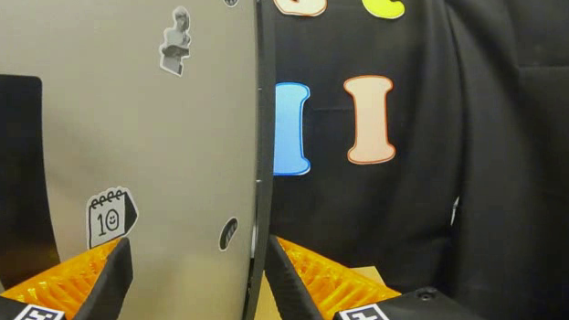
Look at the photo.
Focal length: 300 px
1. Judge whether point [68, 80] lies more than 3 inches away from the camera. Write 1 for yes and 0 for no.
1
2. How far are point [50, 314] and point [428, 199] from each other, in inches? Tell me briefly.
The Euclidean distance from point [50, 314] to point [428, 199] measures 40.5 inches.
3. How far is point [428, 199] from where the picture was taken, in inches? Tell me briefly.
Seen from the camera, point [428, 199] lies at a depth of 35.7 inches.
